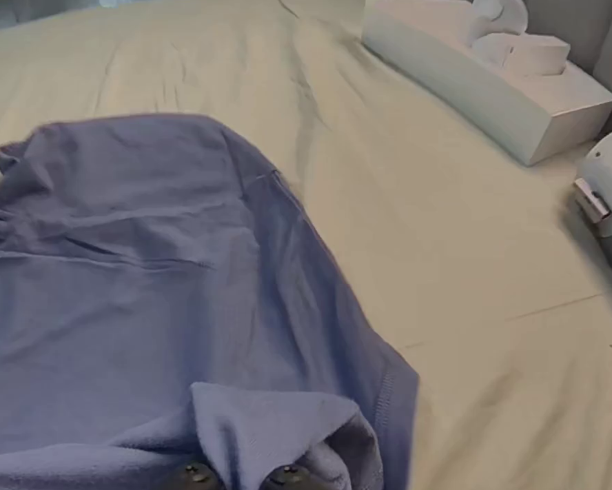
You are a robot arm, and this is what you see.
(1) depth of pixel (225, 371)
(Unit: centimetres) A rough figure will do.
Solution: around 18cm
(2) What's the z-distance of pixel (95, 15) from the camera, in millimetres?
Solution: around 553mm
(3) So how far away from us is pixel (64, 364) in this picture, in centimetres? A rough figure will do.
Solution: around 17cm
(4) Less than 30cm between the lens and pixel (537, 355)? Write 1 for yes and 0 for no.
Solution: 1
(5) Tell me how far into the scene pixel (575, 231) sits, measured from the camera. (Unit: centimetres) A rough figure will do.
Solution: around 30cm
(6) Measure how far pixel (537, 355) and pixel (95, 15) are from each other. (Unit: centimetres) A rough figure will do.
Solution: around 77cm
